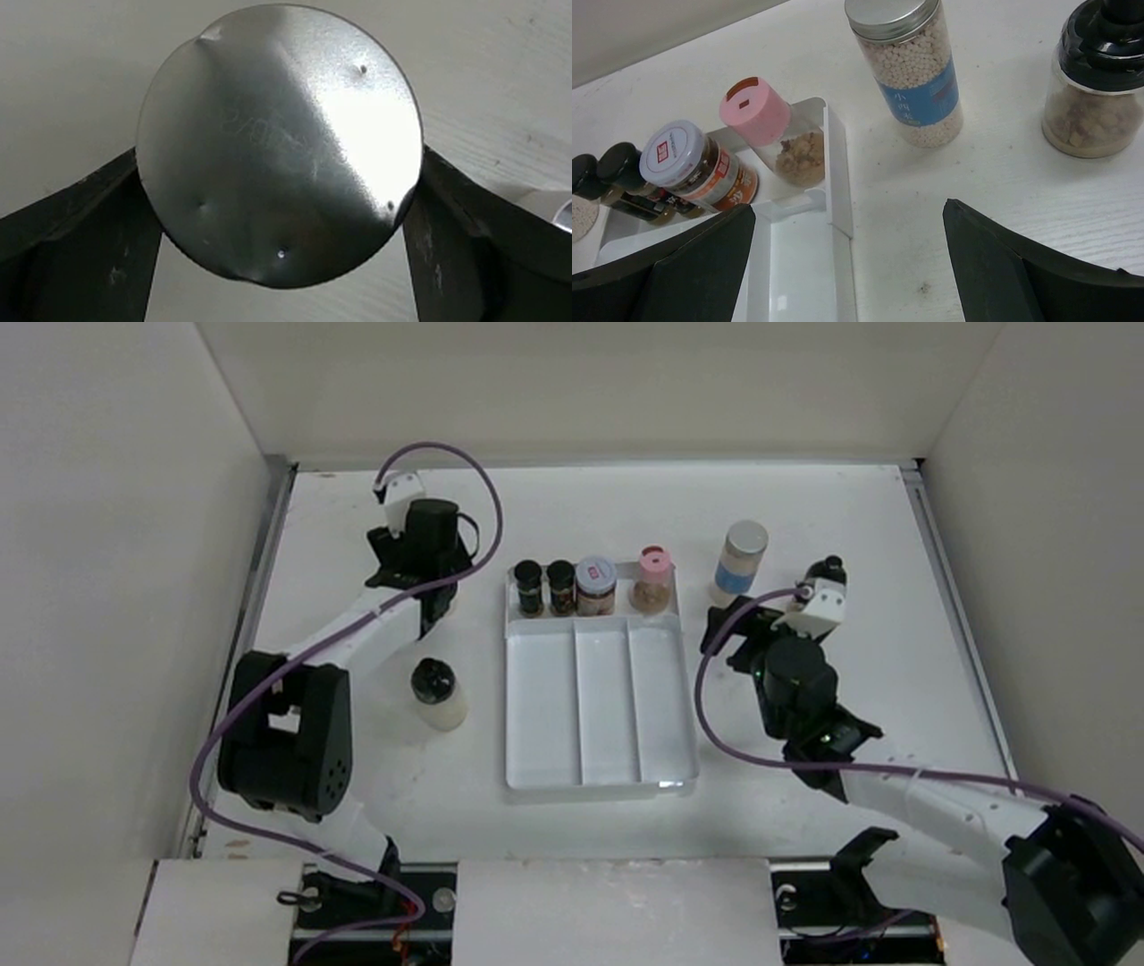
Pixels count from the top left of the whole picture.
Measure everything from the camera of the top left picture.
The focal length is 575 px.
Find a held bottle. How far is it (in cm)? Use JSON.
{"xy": [278, 127], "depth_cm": 11.0}
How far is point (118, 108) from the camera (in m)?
0.258
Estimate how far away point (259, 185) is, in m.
0.109
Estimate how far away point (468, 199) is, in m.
0.100
